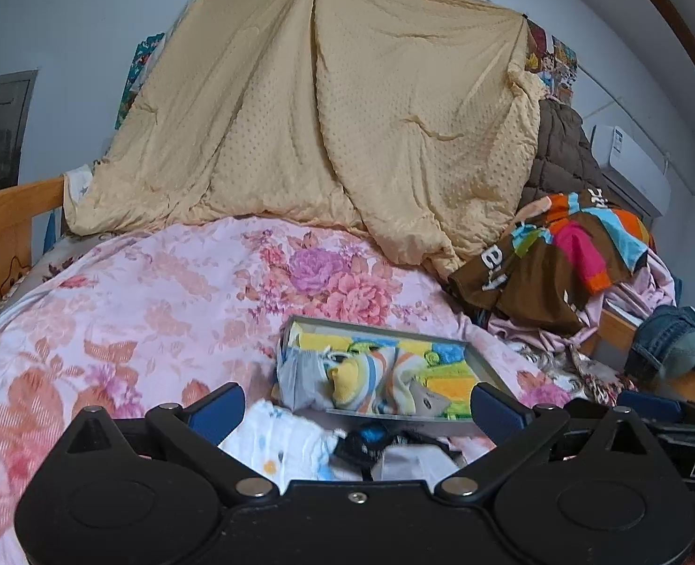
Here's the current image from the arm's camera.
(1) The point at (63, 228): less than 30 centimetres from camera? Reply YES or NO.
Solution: NO.
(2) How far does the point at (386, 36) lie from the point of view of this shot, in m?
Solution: About 0.98 metres.
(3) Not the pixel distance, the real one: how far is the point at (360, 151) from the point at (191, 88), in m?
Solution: About 0.55 metres.
